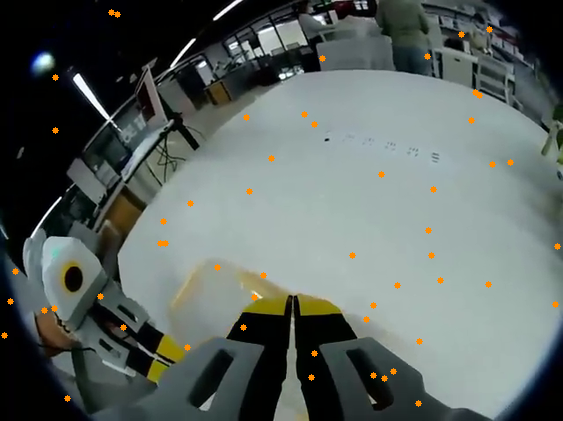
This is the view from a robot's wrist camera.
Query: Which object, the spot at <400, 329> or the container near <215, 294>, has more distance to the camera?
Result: The container near <215, 294>
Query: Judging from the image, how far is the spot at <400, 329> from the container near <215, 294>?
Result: Roughly 24.2 centimeters
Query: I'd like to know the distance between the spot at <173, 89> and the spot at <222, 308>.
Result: Roughly 619.5 centimeters
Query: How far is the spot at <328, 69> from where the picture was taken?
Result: Roughly 94.4 centimeters
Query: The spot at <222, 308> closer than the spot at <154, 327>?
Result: Nope
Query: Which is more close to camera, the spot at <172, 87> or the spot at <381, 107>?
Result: The spot at <381, 107>
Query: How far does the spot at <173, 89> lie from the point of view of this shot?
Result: Roughly 377.8 centimeters
